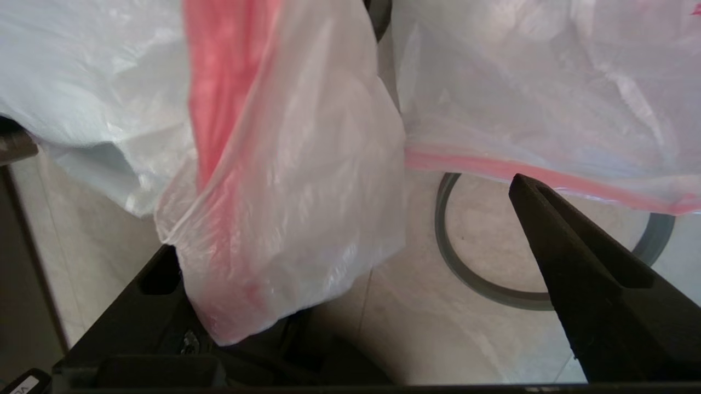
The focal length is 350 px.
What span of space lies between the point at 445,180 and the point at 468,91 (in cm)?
14.2

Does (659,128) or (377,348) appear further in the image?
(377,348)

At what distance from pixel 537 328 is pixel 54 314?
98.0cm

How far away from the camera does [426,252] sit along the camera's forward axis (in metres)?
0.484

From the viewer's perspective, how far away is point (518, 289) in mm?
475

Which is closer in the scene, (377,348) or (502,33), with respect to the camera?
(502,33)

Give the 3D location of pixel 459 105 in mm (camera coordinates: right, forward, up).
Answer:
(95, 314, 82)

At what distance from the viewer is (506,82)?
286mm

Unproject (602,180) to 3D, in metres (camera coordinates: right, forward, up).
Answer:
(0.173, 0.242, 0.012)

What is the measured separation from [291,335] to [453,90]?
374 mm

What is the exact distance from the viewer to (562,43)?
266 millimetres

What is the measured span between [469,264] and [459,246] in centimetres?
3.2

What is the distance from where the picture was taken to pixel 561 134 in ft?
0.878

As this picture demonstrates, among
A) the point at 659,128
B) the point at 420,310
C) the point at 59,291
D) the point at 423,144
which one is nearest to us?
the point at 659,128

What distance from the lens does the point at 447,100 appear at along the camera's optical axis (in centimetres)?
31.9

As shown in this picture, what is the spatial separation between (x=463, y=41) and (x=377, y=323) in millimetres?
430

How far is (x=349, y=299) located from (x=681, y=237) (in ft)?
1.398

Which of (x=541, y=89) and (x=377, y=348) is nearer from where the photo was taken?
(x=541, y=89)

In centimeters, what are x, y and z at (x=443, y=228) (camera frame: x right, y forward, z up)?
(11.7, 45.5, -4.0)

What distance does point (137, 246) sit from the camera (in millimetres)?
615

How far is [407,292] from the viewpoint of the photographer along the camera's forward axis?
1.713 ft

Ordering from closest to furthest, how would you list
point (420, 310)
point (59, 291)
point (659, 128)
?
point (659, 128)
point (420, 310)
point (59, 291)

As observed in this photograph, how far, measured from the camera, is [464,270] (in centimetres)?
47.7
